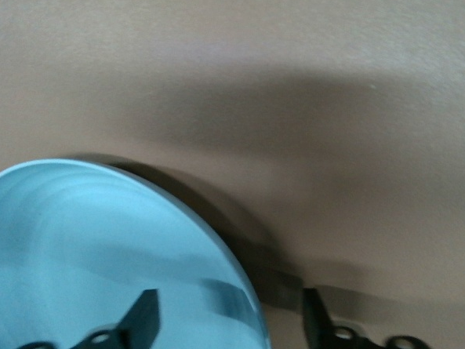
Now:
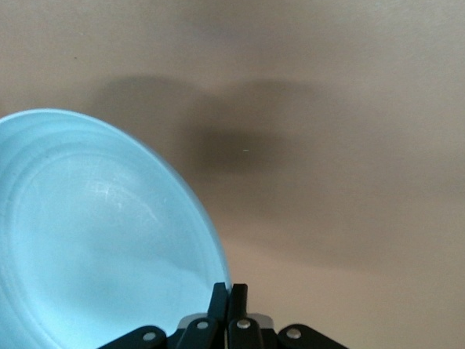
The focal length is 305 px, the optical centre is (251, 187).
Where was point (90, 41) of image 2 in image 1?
out of view
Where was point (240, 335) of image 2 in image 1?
on the gripper
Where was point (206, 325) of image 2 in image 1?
on the gripper
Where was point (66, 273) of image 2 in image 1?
out of view
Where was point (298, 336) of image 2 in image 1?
on the gripper
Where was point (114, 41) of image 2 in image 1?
out of view
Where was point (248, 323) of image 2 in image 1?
on the gripper
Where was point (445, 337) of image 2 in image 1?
out of view
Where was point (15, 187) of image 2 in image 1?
out of view
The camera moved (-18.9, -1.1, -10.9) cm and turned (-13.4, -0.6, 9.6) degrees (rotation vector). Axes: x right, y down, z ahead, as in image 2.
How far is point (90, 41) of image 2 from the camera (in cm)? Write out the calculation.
In image 1: out of view, so can't triangulate
Depth by eye ≈ 26.8 cm
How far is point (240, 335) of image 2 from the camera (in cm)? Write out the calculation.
In image 1: it moves with the camera, so can't triangulate
Depth by eye ≈ 10.8 cm
